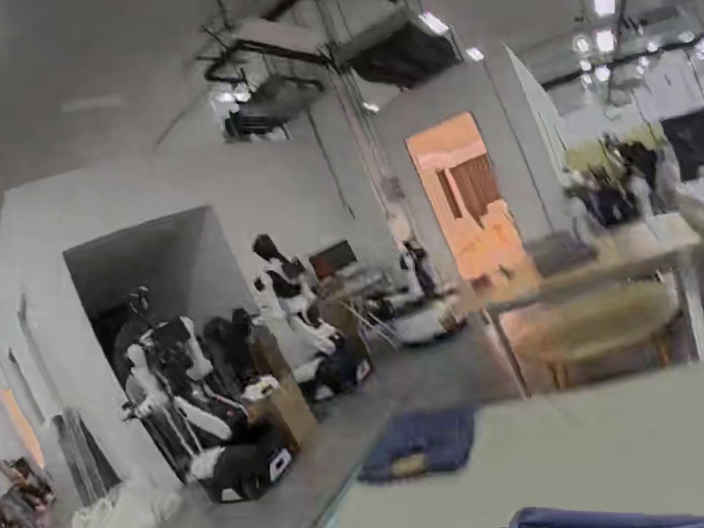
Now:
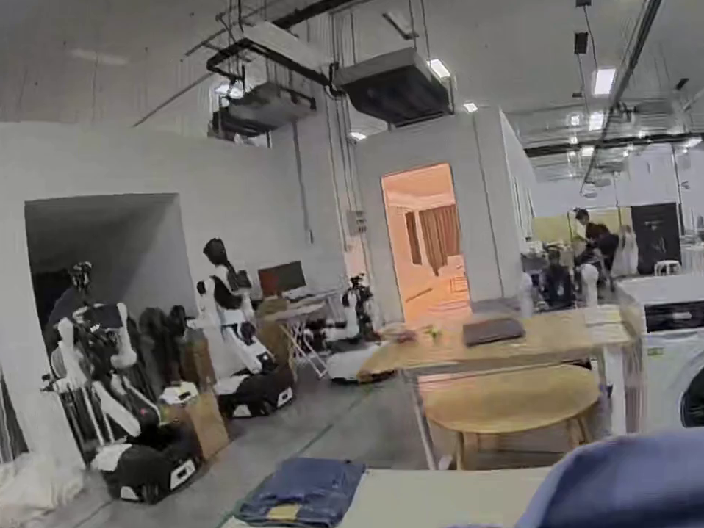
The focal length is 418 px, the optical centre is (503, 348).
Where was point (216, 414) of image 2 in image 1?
[301, 400]
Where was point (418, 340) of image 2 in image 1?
[492, 281]
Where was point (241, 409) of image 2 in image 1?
[323, 391]
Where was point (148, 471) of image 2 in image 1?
[247, 467]
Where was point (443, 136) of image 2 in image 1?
[457, 87]
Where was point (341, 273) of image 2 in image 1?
[389, 241]
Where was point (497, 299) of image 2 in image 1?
[546, 236]
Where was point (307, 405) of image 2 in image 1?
[384, 375]
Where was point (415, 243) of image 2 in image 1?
[452, 198]
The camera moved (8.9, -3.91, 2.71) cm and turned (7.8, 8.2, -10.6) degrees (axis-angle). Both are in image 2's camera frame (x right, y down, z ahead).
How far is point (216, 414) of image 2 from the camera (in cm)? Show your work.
Match in image 1: (301, 400)
Lens distortion: too large to triangulate
Estimated depth: about 260.1 cm
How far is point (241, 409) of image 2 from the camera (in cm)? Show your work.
Match in image 1: (323, 391)
Lens distortion: too large to triangulate
Estimated depth: about 311.3 cm
